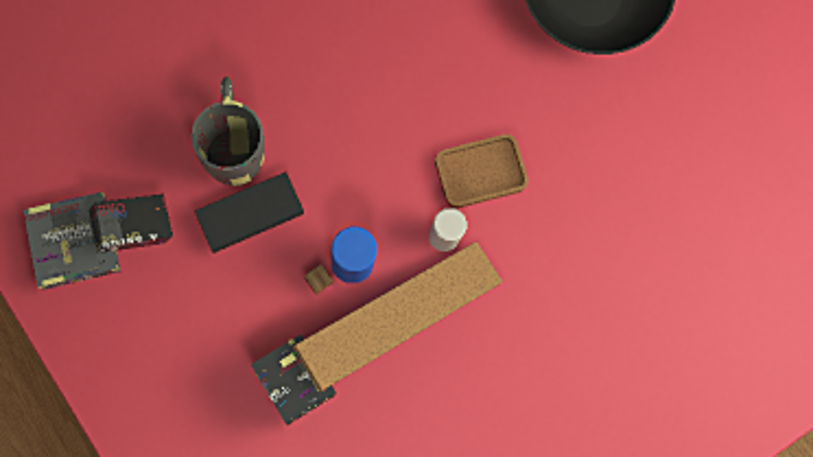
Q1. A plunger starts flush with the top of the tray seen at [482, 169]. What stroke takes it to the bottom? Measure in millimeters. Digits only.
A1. 11

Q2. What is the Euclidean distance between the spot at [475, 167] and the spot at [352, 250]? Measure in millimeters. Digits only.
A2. 186

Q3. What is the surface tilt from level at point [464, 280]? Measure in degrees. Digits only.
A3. 19

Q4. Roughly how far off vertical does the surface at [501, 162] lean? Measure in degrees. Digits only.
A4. 89

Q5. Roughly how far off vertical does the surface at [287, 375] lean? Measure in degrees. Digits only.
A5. 90

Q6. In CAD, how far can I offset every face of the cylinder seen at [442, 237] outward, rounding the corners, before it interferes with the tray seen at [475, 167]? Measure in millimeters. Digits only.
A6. 15

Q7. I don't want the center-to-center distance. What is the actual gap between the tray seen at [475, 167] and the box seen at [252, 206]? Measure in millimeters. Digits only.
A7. 148

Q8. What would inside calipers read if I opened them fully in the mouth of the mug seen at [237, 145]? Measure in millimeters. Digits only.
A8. 66

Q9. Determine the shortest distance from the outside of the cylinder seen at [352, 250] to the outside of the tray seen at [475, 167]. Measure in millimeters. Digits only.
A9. 96

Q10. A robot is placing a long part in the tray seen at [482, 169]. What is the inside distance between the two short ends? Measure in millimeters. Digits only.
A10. 81

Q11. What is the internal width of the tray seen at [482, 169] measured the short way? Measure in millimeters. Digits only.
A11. 54

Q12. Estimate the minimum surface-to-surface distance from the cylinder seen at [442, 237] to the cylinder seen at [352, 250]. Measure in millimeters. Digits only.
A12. 61

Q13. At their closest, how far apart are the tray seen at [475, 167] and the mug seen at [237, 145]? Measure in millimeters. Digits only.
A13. 181

